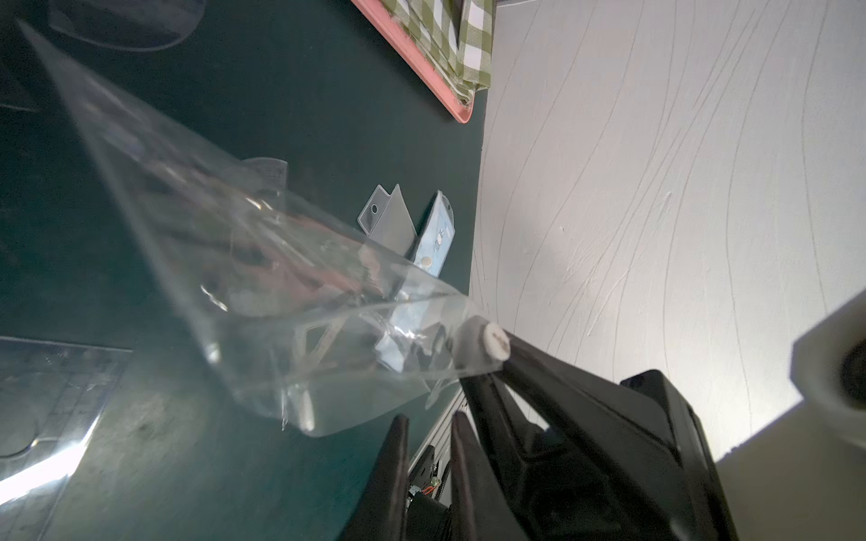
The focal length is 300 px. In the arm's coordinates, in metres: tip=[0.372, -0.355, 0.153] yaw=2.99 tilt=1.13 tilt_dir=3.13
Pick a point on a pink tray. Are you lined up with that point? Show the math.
Pink tray: pixel (386, 27)
Where the gripper would land if lowered vertically: (175, 326)
Error right in the image ≈ 0.184 m
Error up in the image ≈ 0.166 m
Image right, in the arm's axes = (cos(yaw), sin(yaw)) = (cos(2.99), sin(2.99)) = (-0.989, 0.151)
Image up, in the arm's axes = (-sin(yaw), cos(yaw)) = (-0.151, -0.989)
Move = error right · image right + error up · image up = 0.184 · (-0.989, 0.151) + 0.166 · (-0.151, -0.989) = (-0.207, -0.136) m
New position = tip + move = (0.372, -0.355) + (-0.207, -0.136) = (0.165, -0.491) m
Length of the move = √((-0.207)² + (-0.136)²) = 0.248 m
Lined up (within 0.02 m)? 0.248 ≥ 0.02, so no
